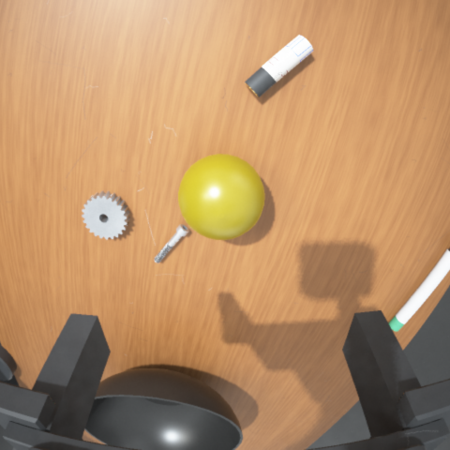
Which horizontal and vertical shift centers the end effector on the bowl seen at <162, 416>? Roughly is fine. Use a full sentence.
The planar move that aligns the end effector with the bowl seen at <162, 416> is 8 centimetres to the left and 33 centimetres down.
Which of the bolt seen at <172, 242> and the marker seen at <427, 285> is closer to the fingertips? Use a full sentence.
Of the marker seen at <427, 285> and the bolt seen at <172, 242>, the one with less distance to the fingertips is the bolt.
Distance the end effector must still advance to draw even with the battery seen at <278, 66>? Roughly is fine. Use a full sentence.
The approach-axis offset between the TCP and the battery seen at <278, 66> is 13 centimetres.
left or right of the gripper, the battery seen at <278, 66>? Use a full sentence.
With respect to the fingers, the battery seen at <278, 66> is located on the right.
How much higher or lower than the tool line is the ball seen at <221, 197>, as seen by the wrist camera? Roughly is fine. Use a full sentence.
To line the gripper up with the ball seen at <221, 197> in its own frame, it must move 2 centimetres up.
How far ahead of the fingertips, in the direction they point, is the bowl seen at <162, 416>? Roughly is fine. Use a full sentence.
The approach-axis offset between the TCP and the bowl seen at <162, 416> is 13 centimetres.
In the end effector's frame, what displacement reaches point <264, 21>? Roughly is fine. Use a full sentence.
The end effector reaches point <264, 21> with its fingertips after moving 3 centimetres to the right, 13 centimetres up and 14 centimetres forward.
